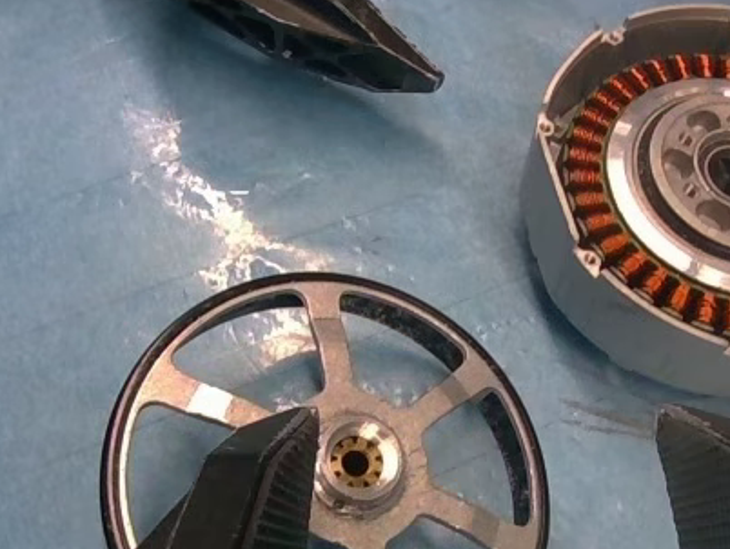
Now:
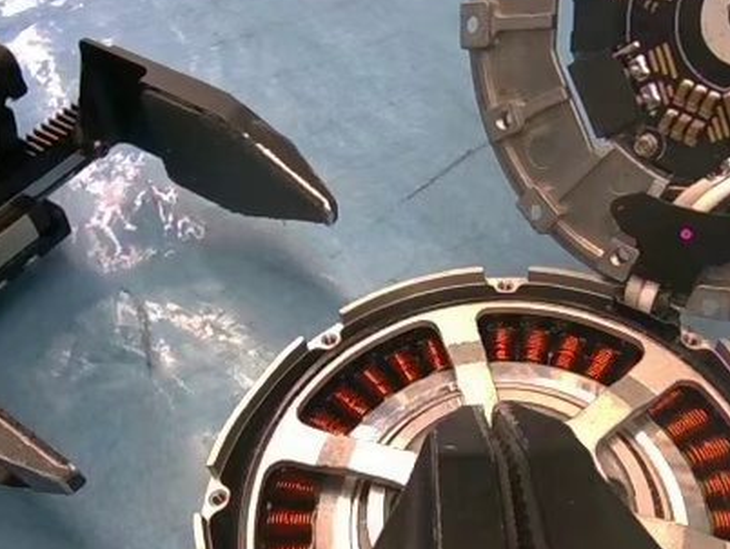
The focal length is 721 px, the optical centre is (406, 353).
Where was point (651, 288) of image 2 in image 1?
out of view
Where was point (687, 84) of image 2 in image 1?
out of view
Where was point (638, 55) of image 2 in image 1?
out of view
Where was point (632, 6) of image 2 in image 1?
out of view
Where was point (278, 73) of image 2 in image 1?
out of view
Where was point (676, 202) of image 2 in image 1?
out of view
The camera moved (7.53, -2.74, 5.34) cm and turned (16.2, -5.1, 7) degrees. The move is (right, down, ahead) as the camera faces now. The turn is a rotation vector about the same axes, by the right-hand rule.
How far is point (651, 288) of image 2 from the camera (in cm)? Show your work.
In image 1: out of view, so can't triangulate
Estimated depth ≈ 12.3 cm
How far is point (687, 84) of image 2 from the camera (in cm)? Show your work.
In image 1: out of view, so can't triangulate
Estimated depth ≈ 11.4 cm
